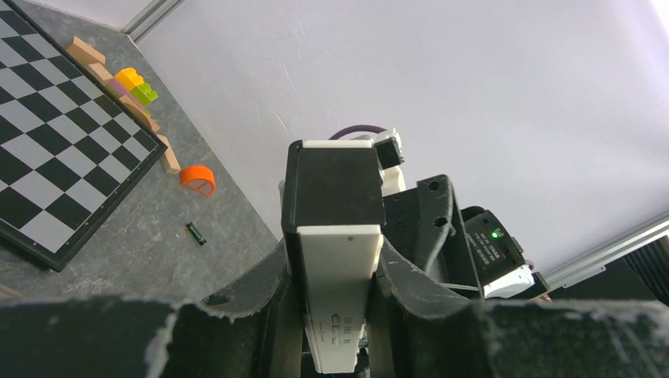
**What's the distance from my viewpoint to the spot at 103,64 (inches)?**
~22.5 in

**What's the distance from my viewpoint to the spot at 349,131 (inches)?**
~30.7 in

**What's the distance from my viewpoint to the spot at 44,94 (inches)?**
~17.0 in

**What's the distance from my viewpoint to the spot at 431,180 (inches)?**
~9.2 in

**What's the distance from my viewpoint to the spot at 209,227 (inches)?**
~24.2 in

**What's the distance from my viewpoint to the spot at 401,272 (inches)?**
~3.6 in

